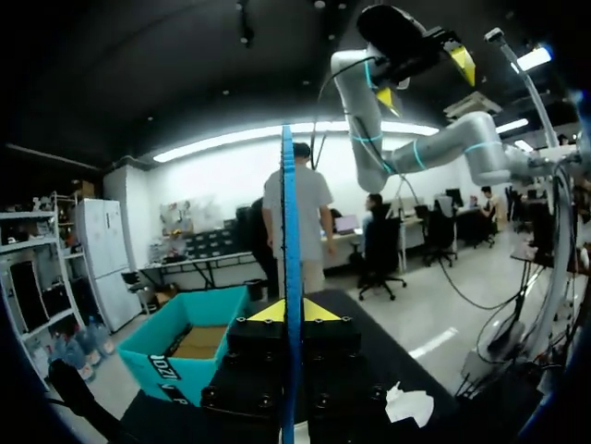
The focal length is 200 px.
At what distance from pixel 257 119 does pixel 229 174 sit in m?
1.018

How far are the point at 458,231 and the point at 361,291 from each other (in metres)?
2.900

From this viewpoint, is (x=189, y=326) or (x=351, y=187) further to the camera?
(x=351, y=187)

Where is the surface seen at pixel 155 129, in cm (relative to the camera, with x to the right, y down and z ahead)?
(-251.7, -173.8, 250.3)

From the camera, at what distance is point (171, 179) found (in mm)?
3013

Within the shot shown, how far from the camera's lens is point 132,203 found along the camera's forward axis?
98.23 inches

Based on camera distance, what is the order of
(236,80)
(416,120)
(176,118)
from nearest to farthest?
1. (236,80)
2. (176,118)
3. (416,120)

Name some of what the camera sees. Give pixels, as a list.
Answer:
- insole [291, 231]
- shoe [406, 405]

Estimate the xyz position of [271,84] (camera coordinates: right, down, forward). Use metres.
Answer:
(-0.393, -2.334, 2.569)

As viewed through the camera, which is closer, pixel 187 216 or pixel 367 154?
pixel 367 154

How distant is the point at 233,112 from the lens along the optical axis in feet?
8.640

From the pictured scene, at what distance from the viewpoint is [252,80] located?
2.396m

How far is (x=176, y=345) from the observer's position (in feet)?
1.581

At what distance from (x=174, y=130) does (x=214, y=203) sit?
1.525 meters

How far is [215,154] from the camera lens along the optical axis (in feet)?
10.010

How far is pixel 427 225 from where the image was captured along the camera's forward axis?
2713 mm

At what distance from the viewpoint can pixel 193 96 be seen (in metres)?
2.334

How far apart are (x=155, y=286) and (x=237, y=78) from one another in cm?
368.5
